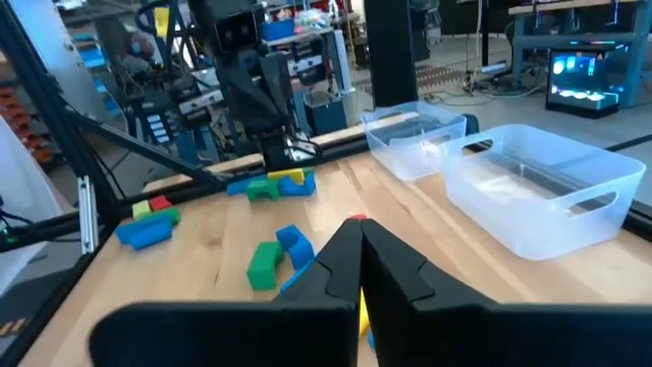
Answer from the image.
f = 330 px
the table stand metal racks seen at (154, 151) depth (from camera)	66.4 cm
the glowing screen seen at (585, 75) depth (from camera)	285.7 cm
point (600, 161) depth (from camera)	37.9 cm
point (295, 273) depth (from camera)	41.8 cm
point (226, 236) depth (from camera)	54.3 cm
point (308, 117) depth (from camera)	252.2 cm
